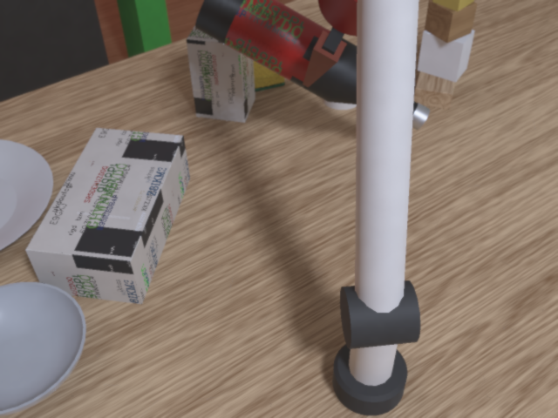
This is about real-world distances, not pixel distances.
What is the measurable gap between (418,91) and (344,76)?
25.6 cm

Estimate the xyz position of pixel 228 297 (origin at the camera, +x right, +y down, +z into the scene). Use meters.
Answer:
(-0.058, 0.102, 0.748)

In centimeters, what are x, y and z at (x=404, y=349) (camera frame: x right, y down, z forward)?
(13.3, 15.0, 69.5)

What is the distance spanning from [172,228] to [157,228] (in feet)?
0.189

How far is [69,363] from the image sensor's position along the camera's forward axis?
673 mm

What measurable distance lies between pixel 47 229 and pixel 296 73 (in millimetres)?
338

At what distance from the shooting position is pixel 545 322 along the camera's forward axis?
0.716m

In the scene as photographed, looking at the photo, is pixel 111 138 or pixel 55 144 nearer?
pixel 111 138

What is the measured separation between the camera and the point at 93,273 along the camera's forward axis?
2.349 ft

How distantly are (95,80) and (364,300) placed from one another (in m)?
0.696

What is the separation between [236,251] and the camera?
0.798 metres

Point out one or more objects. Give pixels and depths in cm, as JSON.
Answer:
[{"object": "box", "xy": [220, 78], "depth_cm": 93.2}, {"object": "block", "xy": [445, 56], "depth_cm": 97.7}]

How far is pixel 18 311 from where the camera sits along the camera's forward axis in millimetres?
722

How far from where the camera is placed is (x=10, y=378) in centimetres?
67.4

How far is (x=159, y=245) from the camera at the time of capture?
2.582 feet

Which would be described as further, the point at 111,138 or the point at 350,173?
the point at 350,173

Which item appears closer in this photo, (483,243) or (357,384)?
(357,384)

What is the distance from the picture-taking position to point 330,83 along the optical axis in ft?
2.545
